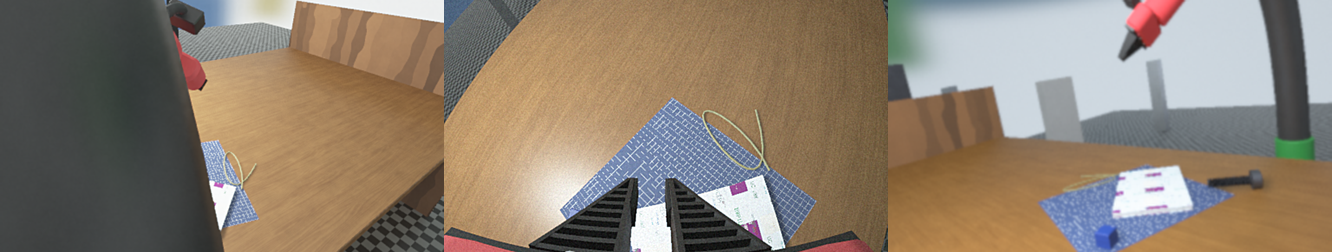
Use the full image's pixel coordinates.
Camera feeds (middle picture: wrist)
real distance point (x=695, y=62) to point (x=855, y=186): 14.9 in.
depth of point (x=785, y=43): 18.6 in.
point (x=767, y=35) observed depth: 19.3 in.
